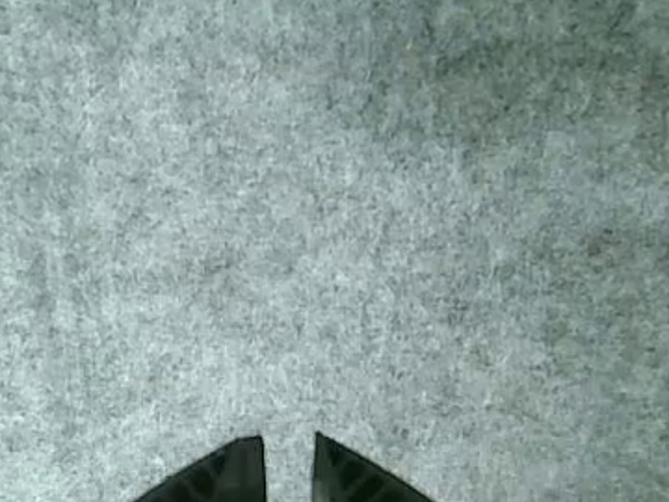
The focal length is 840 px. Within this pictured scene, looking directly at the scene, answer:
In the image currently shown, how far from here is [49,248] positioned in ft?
0.65

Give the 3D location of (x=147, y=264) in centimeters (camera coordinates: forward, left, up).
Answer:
(19.9, 4.5, -0.3)

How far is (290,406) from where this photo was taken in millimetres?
212

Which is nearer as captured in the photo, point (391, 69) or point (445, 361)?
point (391, 69)

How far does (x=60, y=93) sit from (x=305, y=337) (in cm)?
8.0

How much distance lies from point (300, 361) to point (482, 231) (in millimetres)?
55

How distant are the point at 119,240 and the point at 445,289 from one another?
0.08m

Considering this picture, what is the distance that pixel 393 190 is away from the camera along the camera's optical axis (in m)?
0.20

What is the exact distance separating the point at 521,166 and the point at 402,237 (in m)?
0.03

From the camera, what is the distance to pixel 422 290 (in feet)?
0.67

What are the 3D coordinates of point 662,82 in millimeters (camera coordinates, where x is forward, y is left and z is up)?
(193, -73, 37)

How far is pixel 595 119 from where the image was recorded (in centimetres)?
19.5

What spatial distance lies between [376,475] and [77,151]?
0.364ft

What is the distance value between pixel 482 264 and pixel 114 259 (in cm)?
8.8

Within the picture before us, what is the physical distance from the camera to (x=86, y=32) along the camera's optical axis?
184 millimetres

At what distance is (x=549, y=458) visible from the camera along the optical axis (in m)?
0.22

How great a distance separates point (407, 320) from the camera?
207 mm

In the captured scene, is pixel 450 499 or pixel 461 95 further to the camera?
pixel 450 499

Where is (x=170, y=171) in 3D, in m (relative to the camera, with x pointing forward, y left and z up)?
(0.194, 0.038, 0.018)

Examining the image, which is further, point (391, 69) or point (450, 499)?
point (450, 499)

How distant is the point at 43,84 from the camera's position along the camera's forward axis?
0.614ft
